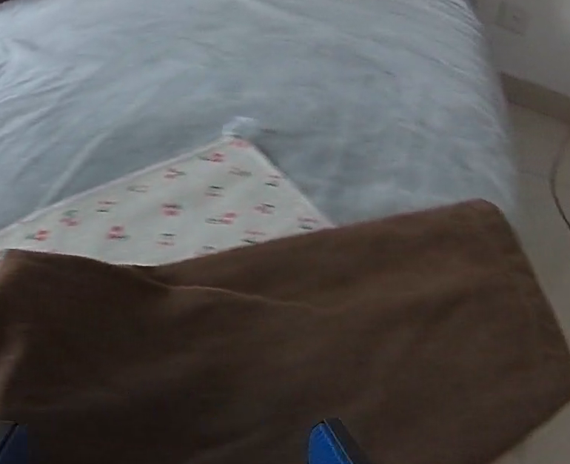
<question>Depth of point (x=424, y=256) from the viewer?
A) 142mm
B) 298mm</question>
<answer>B</answer>
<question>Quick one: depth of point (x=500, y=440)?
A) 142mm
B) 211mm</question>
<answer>B</answer>
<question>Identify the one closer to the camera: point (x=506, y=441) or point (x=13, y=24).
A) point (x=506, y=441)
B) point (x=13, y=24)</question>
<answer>A</answer>
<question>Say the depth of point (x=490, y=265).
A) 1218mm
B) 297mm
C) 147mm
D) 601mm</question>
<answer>B</answer>
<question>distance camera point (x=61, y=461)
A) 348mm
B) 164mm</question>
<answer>B</answer>
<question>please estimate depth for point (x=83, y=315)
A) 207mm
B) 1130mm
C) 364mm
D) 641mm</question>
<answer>A</answer>
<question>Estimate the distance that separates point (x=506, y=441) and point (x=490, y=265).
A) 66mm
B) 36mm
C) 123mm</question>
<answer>C</answer>
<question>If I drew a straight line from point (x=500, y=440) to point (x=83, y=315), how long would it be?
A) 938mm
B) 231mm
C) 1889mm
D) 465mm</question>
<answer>B</answer>
